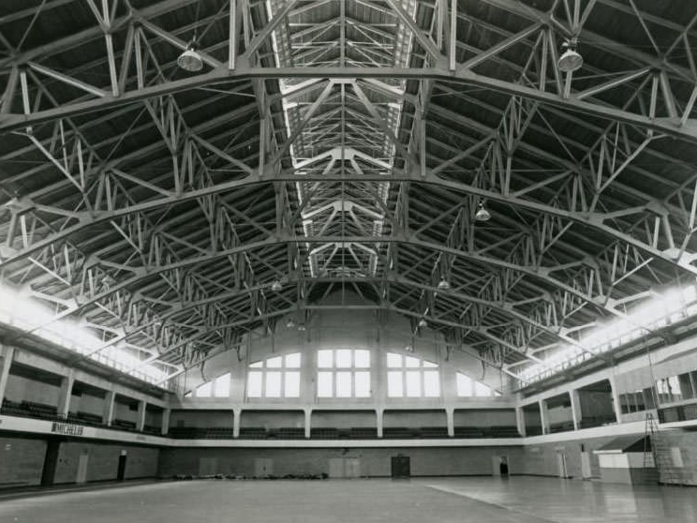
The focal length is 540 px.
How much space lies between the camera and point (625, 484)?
3097 centimetres

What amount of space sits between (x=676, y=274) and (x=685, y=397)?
6832 mm

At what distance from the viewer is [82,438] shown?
127 ft

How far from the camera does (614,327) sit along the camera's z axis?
119ft

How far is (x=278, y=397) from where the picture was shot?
2095 inches

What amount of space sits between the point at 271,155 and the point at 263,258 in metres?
15.8

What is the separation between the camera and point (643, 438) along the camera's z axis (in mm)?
32248

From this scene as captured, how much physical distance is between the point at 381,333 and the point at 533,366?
584 inches

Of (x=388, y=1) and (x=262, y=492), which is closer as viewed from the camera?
(x=388, y=1)

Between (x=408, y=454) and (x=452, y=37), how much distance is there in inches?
1813

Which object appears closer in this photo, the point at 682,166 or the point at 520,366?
the point at 682,166

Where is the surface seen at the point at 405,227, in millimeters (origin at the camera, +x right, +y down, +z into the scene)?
(2966, -1786, 27939)

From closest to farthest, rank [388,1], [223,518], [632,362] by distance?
1. [388,1]
2. [223,518]
3. [632,362]

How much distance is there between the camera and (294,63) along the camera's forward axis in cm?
2264

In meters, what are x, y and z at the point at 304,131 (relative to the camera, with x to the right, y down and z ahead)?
(-2.26, -6.60, 27.26)

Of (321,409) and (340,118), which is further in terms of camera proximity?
(321,409)

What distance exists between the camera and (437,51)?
13.8m

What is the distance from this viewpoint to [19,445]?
115 ft

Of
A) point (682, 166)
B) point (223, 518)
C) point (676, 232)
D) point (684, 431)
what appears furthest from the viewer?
point (684, 431)

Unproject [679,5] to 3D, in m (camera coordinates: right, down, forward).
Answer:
(9.13, -7.06, 14.66)

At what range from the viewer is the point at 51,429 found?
33.4 meters

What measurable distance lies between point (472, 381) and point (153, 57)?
4638 centimetres

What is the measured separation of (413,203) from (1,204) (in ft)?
69.9
